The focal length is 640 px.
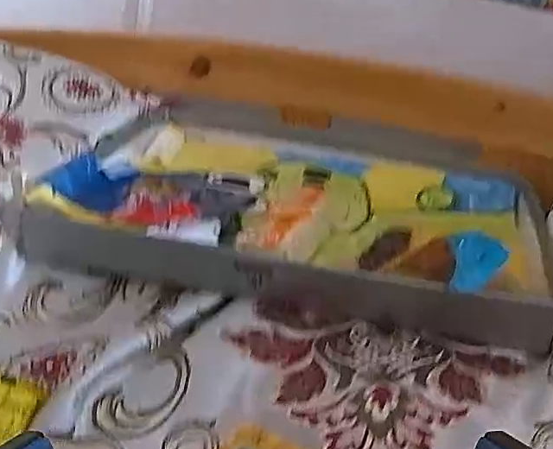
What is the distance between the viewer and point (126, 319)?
394 millimetres

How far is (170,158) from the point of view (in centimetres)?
59.8

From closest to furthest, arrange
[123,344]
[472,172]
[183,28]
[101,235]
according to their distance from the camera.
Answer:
[123,344]
[101,235]
[472,172]
[183,28]

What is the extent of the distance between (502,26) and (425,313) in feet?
1.260

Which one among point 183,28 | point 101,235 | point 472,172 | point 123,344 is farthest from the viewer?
point 183,28

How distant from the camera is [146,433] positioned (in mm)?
303

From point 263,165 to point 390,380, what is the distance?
1.010 feet

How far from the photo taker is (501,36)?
2.018ft

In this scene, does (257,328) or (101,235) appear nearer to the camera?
(257,328)

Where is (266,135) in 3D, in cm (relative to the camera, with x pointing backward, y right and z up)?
(-62.2, -0.9, 8.6)

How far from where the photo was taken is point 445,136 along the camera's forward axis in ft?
1.919

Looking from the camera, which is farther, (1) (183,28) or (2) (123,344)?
(1) (183,28)

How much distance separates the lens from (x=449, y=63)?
24.94 inches

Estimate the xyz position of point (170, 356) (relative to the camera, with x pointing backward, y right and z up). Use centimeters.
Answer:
(-34.8, -5.8, -7.2)

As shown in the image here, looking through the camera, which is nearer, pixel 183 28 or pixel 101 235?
pixel 101 235

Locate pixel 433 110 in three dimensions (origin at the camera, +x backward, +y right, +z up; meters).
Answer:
(-0.581, 0.145, 0.106)

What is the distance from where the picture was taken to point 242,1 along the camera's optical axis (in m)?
0.663

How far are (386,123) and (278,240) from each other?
0.250 meters

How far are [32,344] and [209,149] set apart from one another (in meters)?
0.295

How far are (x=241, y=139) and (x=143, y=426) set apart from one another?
369mm

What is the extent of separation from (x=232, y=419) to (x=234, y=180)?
0.289m

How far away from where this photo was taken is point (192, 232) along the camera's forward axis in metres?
0.394

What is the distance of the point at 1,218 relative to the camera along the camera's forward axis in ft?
1.433
